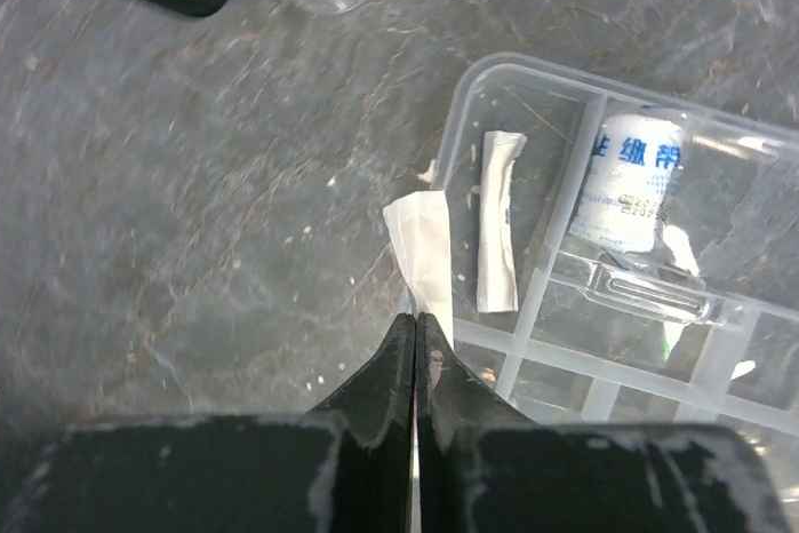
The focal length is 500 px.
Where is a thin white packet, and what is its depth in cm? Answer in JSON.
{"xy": [497, 297], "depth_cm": 23.6}
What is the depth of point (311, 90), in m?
0.229
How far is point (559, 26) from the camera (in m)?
0.217
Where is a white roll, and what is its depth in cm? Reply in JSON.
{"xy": [634, 158], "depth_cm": 19.3}
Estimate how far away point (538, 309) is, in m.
0.240
